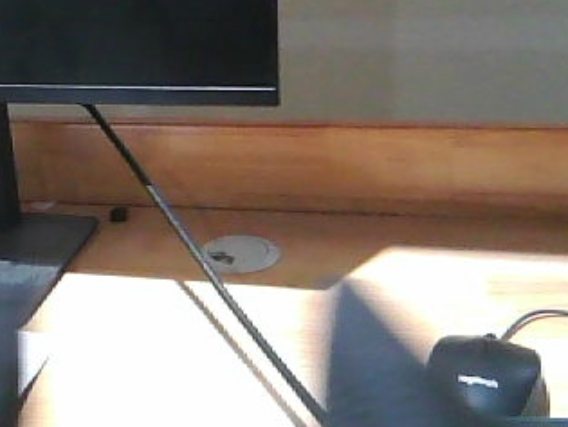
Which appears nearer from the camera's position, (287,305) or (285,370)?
(285,370)

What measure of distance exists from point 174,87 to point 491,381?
263 millimetres

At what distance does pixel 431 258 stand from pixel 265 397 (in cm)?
21.5

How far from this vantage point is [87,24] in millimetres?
585

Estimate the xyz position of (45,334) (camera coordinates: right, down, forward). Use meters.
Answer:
(-0.166, 0.085, 0.623)

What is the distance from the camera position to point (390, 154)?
77.4cm

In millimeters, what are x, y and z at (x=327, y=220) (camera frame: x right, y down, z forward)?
(37, 6, 784)

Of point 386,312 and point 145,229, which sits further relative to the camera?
point 145,229

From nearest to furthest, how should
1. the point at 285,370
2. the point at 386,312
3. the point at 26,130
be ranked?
1. the point at 285,370
2. the point at 386,312
3. the point at 26,130

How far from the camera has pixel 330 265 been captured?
0.709 m

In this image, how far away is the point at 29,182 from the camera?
83.3 centimetres

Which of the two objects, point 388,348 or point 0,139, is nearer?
point 388,348

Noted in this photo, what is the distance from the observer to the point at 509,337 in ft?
2.017

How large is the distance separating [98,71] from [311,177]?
0.836 feet

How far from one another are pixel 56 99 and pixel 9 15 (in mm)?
67

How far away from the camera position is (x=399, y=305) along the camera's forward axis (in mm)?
653

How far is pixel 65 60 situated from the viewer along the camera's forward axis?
59.8cm

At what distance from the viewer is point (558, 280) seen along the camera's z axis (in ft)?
2.242

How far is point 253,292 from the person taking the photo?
67.5 centimetres

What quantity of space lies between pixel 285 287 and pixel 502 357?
0.187 meters

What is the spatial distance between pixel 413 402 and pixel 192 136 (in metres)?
0.716

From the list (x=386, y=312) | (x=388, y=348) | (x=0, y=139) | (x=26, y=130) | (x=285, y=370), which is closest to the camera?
(x=388, y=348)

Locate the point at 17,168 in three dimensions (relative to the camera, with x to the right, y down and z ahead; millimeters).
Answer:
(-252, -41, 829)
